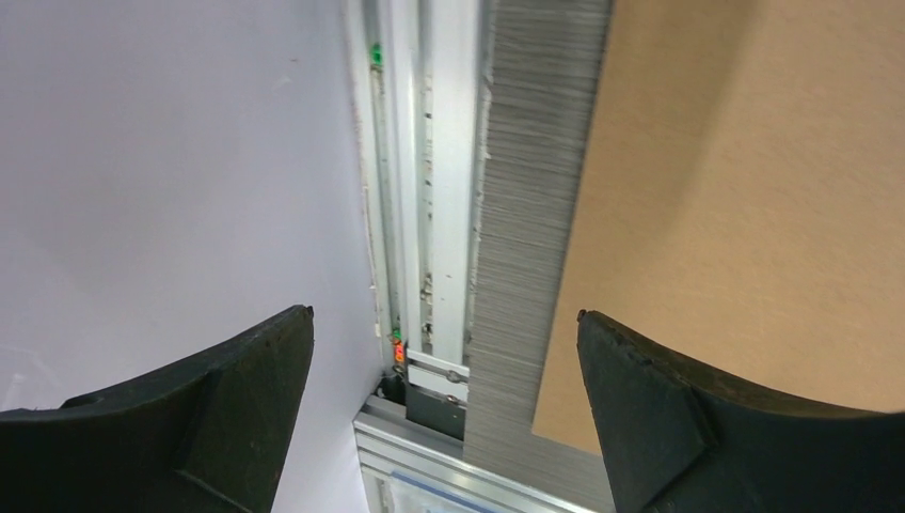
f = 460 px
Only counting the approach direction, the brown backing board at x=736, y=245 is forward of the fingertip plane by 3.3 cm.
The horizontal offset in the image from the tool tip to the brown backing board is 11.1 cm to the right.
